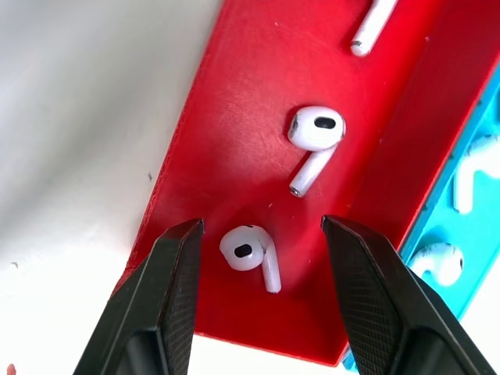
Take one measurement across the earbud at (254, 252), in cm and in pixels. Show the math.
True span ≈ 2.4 cm
Edges: (226, 234), (278, 268)
Apparent span = √((278 - 226)² + (268 - 234)²) = 62 px
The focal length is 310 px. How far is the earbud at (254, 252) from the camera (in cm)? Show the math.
Depth = focal length · true span / apparent span = 310 · 2.4 / 62 = 12.0 cm
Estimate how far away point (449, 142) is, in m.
0.089
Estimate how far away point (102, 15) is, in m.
0.094
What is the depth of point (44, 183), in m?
0.104
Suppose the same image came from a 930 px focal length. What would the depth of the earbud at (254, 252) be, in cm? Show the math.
Depth = focal length · true span / apparent span = 930 · 2.4 / 62 = 36.0 cm
